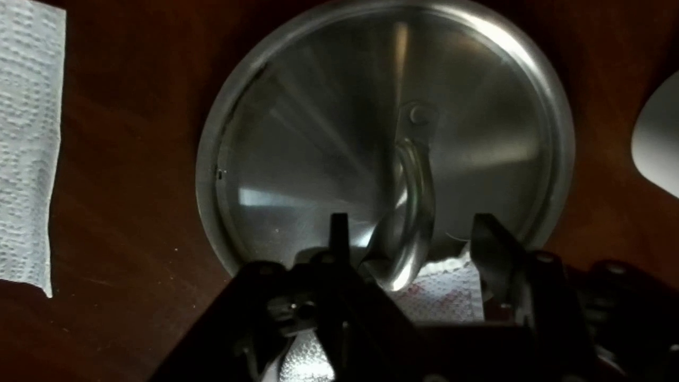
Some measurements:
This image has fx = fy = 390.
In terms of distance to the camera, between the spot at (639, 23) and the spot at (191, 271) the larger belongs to the spot at (191, 271).
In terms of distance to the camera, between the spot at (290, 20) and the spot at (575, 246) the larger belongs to the spot at (575, 246).
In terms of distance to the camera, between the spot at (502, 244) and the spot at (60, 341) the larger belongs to the spot at (60, 341).
